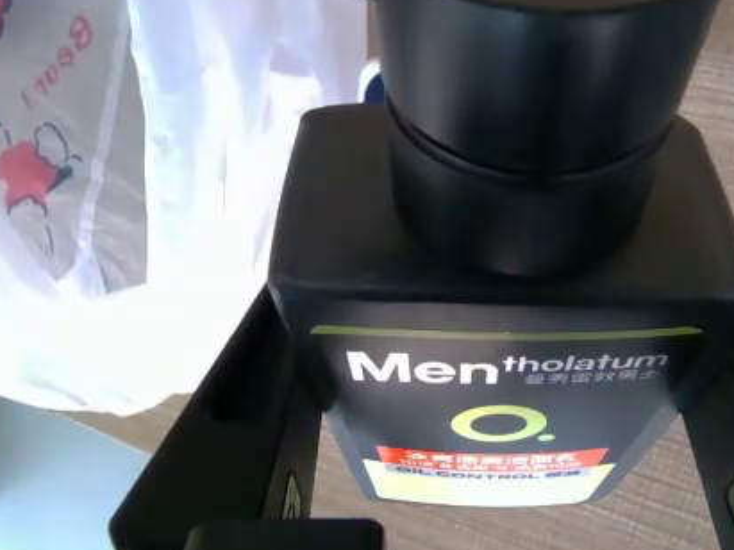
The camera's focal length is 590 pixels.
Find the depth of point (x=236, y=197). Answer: That's 22.4 cm.
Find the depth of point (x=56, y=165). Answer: That's 37.1 cm.
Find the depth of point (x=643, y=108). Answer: That's 5.9 cm.
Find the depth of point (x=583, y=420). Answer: That's 10.0 cm.
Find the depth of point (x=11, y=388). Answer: That's 26.2 cm.
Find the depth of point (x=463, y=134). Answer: That's 6.3 cm.
